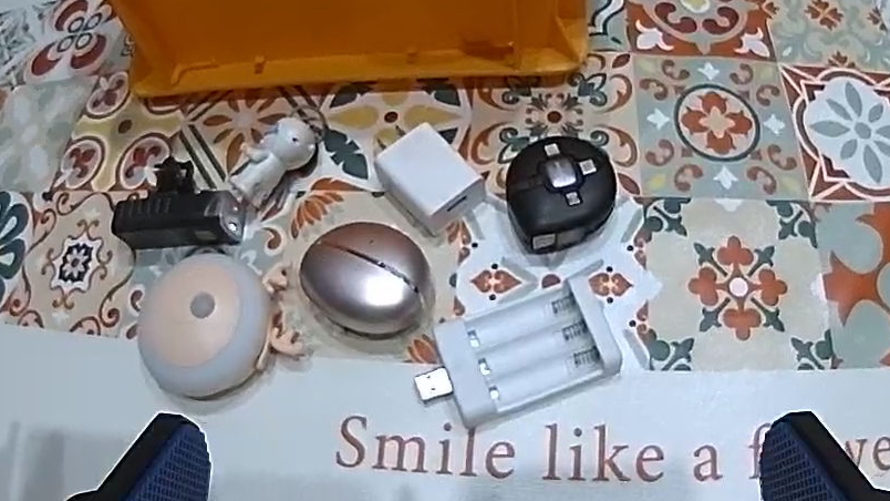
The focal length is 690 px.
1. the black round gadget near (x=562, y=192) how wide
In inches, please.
To fit around the black round gadget near (x=562, y=192), the fingers should spread 2.1 in.
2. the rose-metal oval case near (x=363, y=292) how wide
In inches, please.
To fit around the rose-metal oval case near (x=363, y=292), the fingers should spread 2.5 in.
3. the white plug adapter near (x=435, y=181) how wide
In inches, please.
To fit around the white plug adapter near (x=435, y=181), the fingers should spread 2.1 in.
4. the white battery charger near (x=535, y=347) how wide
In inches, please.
To fit around the white battery charger near (x=535, y=347), the fingers should spread 1.9 in.
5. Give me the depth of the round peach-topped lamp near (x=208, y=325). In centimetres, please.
The round peach-topped lamp near (x=208, y=325) lies at roughly 29.3 cm from the camera.
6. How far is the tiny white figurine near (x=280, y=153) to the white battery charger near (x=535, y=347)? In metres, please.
A string stretched from the tiny white figurine near (x=280, y=153) to the white battery charger near (x=535, y=347) would measure 0.165 m.
